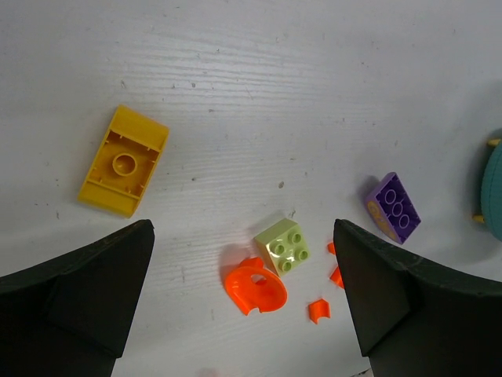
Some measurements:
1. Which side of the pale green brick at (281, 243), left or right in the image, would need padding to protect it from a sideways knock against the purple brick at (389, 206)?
right
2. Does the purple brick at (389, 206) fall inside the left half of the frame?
no
